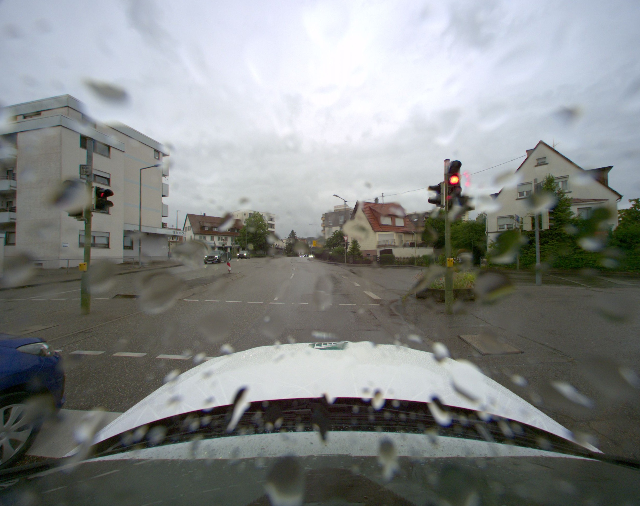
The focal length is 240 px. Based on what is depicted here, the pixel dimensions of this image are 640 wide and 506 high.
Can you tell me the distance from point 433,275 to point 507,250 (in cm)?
1755

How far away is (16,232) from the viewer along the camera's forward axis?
21.8 meters

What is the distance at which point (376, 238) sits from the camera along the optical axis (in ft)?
107

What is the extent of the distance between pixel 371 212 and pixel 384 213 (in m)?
2.00

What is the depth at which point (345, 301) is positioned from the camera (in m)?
7.53

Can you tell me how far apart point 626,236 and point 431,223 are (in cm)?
2408

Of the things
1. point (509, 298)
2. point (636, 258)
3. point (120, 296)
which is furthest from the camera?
point (636, 258)

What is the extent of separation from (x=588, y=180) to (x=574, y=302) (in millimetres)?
20936

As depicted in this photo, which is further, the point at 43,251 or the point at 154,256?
the point at 154,256

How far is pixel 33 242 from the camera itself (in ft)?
67.4

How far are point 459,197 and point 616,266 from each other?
20001mm

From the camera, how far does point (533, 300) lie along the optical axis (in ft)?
21.0

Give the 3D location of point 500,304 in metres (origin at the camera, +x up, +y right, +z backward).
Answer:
(-1.31, 4.44, -6.05)

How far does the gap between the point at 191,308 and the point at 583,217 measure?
2613 cm

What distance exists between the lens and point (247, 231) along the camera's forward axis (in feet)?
235

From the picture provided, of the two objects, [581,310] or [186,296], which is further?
[186,296]

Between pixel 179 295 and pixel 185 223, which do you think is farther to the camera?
pixel 185 223

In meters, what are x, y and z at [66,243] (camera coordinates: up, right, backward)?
(0.64, -21.84, -20.27)

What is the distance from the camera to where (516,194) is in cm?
2212

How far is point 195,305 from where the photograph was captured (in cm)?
686

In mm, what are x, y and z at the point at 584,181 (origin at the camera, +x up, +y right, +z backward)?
(5510, 20891, -19220)

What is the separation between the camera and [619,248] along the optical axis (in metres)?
16.5

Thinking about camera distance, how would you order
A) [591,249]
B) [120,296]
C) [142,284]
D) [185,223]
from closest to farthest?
[120,296], [142,284], [591,249], [185,223]
